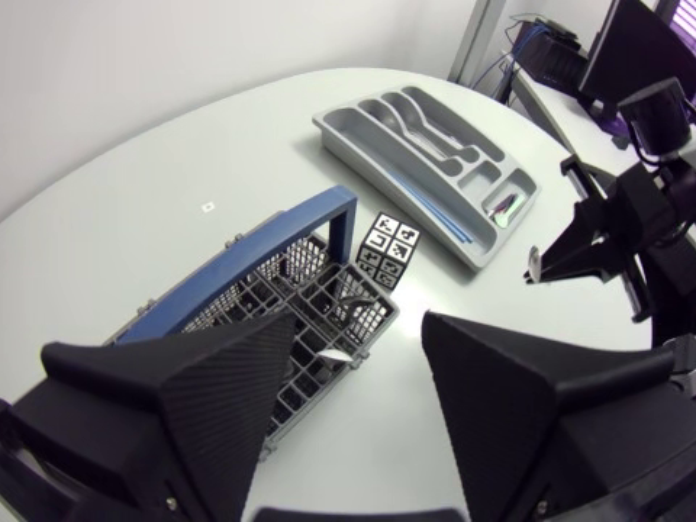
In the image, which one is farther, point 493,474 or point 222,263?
point 222,263

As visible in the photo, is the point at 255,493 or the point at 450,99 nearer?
the point at 255,493

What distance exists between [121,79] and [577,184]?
0.687 metres

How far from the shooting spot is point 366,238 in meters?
0.382

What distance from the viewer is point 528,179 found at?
1.829ft

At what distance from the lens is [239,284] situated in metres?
0.264

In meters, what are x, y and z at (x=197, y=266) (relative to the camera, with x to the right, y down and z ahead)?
(-0.194, 0.009, 0.395)

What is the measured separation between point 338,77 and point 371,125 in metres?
0.279

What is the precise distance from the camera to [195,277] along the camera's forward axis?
6.07 inches

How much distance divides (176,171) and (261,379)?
499 mm

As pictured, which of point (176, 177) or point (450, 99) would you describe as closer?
point (176, 177)

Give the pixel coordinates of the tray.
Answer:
(386, 123)

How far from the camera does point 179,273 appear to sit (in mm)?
384

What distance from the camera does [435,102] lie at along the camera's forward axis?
61.4cm

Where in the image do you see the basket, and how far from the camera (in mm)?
[299,296], 266 mm

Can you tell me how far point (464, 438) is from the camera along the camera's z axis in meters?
0.074

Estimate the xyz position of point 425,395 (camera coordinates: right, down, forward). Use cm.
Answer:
(8.8, 15.6, 35.1)

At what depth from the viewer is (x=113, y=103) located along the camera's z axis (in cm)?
43.5

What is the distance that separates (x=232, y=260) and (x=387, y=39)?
930 mm
